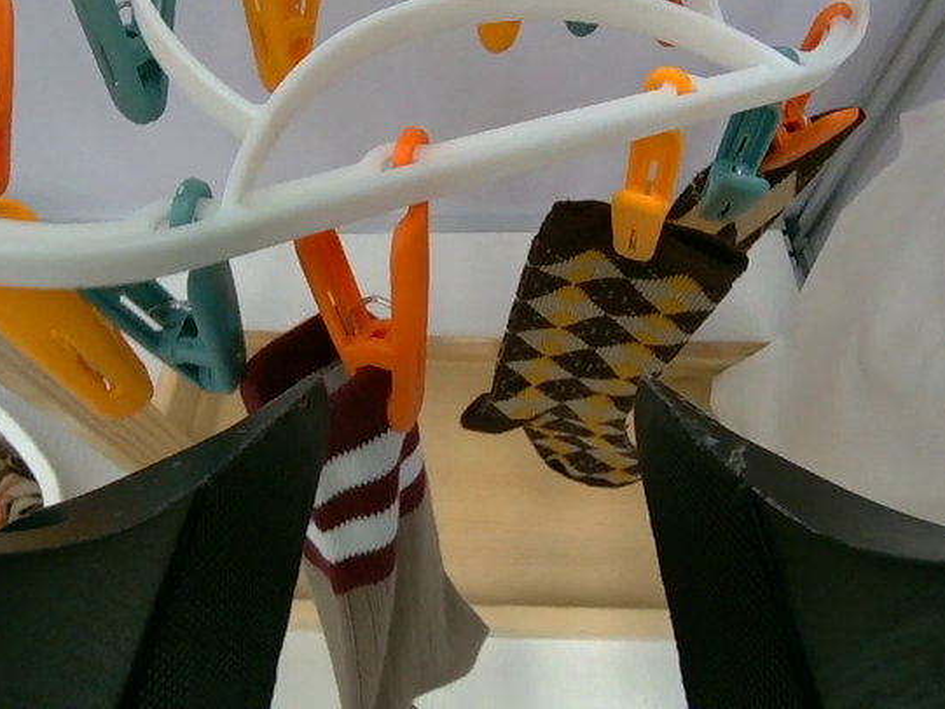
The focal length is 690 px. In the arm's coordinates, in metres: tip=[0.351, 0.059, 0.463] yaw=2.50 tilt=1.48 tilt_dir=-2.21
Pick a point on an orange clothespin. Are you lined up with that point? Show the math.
Orange clothespin: pixel (385, 343)
Spot straight below the gripper: (485, 659)
Offset right in the image: about -0.023 m
Offset up in the image: about 0.017 m
Image right, in the arm's axes = (cos(yaw), sin(yaw)) = (cos(2.50), sin(2.50)) = (-0.801, 0.598)
Image up, in the arm's axes = (-sin(yaw), cos(yaw)) = (-0.598, -0.801)
Move = offset right * image right + offset up * image up = -0.023 * (-0.801, 0.598) + 0.017 * (-0.598, -0.801) = (0.008, -0.027) m
Goal = tip + move = (0.351, 0.059) + (0.008, -0.027) = (0.359, 0.032) m
Length of the move = sqrt(0.008^2 + (-0.027)^2) = 0.028 m
Lined up (within 0.02 m)? 0.028 >= 0.02, so no
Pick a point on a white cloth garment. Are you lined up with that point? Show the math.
White cloth garment: pixel (905, 386)
Spot straight below the gripper: (485, 659)
Offset right in the image: about 0.214 m
Offset up in the image: about 0.089 m
Image right, in the arm's axes = (cos(yaw), sin(yaw)) = (cos(2.50), sin(2.50)) = (-0.801, 0.598)
Image up, in the arm's axes = (-sin(yaw), cos(yaw)) = (-0.598, -0.801)
Move = offset right * image right + offset up * image up = 0.214 * (-0.801, 0.598) + 0.089 * (-0.598, -0.801) = (-0.225, 0.057) m
Goal = tip + move = (0.351, 0.059) + (-0.225, 0.057) = (0.126, 0.116) m
Length of the move = sqrt((-0.225)^2 + 0.057^2) = 0.232 m
Lined up (within 0.02 m)? 0.232 >= 0.02, so no
